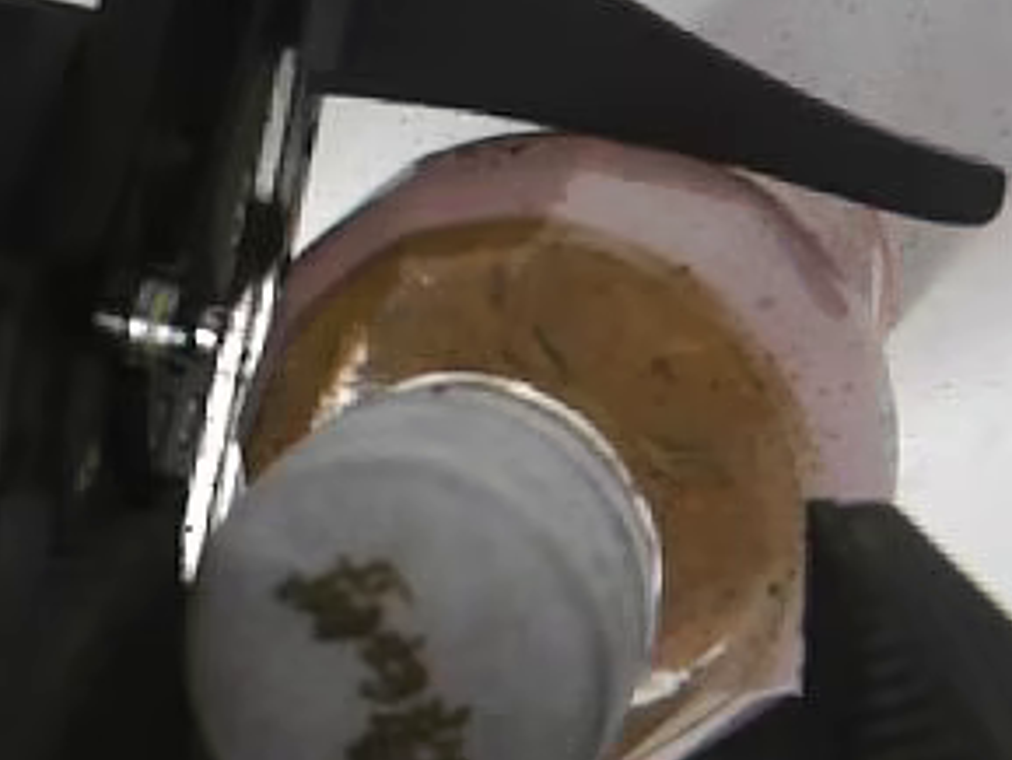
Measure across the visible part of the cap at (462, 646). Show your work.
Actual size ≈ 2.9 cm
Opposite edges: (232, 508), (613, 737)
Size in pixels = √((613 − 232)² + (737 − 508)²) = 445 px
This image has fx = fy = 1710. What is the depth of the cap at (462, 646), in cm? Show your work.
Depth = focal length × actual size ÷ size in pixels = 1710 × 2.9 ÷ 445 = 11.1 cm
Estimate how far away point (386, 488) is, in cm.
11.2
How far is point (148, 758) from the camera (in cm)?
10.6
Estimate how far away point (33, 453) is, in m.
0.160
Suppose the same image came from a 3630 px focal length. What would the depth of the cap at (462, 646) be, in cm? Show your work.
Depth = focal length × actual size ÷ size in pixels = 3630 × 2.9 ÷ 445 = 23.7 cm
